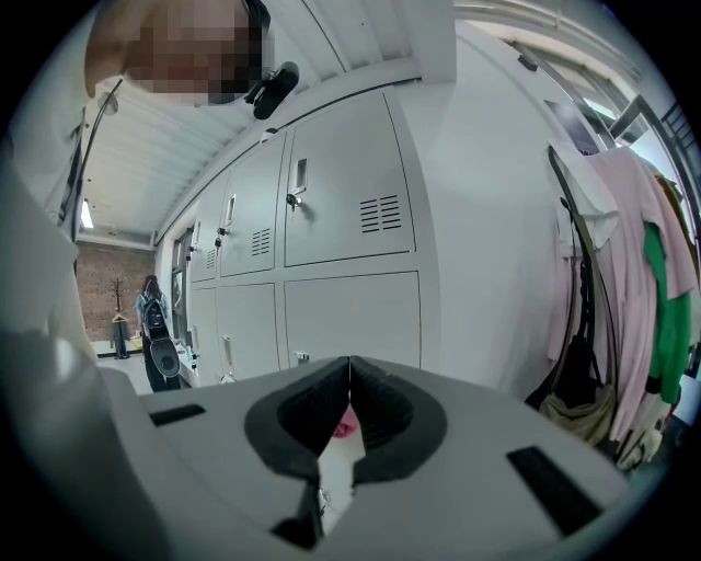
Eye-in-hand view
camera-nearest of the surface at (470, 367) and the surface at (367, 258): the surface at (367, 258)
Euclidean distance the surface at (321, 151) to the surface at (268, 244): 25.3 cm
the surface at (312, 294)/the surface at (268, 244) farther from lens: the surface at (268, 244)
